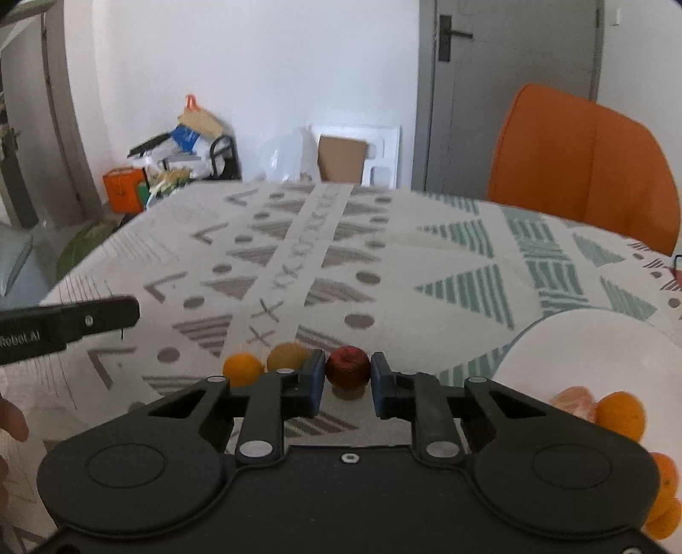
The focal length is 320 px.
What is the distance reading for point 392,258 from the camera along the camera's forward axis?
0.26 meters

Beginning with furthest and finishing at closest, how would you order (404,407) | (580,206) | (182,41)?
(182,41) > (580,206) > (404,407)

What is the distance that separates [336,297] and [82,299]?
0.827 ft

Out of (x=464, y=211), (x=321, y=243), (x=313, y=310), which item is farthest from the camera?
(x=464, y=211)

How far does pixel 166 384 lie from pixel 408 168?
1521mm

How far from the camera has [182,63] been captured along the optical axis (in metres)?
1.32

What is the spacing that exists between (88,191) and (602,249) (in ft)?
9.79

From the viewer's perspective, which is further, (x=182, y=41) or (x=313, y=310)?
(x=182, y=41)

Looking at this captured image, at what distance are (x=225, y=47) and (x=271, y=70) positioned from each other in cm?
32.2

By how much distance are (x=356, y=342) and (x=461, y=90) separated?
4.677 feet

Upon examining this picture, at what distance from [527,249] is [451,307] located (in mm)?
122

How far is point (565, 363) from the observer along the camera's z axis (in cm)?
15.1

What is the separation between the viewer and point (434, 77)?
1177 mm

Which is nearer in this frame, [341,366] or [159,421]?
[159,421]

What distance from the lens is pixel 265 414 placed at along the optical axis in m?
0.07

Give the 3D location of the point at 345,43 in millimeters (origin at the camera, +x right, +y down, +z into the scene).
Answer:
(-25, -1097, 1169)

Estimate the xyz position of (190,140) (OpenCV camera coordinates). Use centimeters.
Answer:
(-85.0, -74.8, 141.9)

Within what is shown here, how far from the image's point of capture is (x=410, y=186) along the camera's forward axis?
61.23 inches

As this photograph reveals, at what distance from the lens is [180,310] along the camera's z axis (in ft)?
0.71

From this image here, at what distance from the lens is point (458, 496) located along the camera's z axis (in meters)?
0.04

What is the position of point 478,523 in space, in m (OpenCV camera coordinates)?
(0.020, 0.038, 0.036)

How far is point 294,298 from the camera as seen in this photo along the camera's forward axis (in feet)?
0.72

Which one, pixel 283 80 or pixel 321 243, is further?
pixel 283 80
